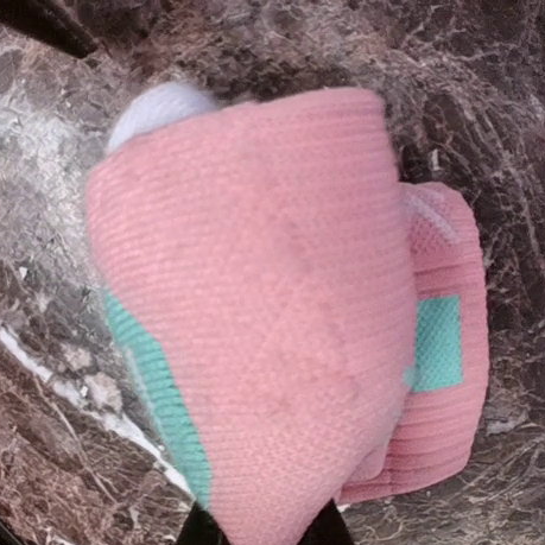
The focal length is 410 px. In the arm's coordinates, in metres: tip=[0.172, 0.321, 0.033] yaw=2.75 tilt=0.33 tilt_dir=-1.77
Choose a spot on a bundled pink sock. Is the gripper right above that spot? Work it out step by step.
Bundled pink sock: at (276, 273)
Going straight down, the gripper lands at: (270, 445)
Error right in the picture ≈ 0.005 m
Error up in the picture ≈ 0.058 m
Picture right, in the arm's axes = (cos(yaw), sin(yaw)) = (cos(2.75), sin(2.75)) = (-0.924, 0.382)
Picture up, in the arm's axes = (-sin(yaw), cos(yaw)) = (-0.382, -0.924)
Move = error right × picture right + error up × picture up = 0.005 × (-0.924, 0.382) + 0.058 × (-0.382, -0.924) = (-0.027, -0.052) m
Target = tip + move = (0.172, 0.321) + (-0.027, -0.052) = (0.145, 0.269) m
Distance to move = √((-0.027)² + (-0.052)²) = 0.059 m
Lined up (within 0.02 m)? 0.059 ≥ 0.02, so no
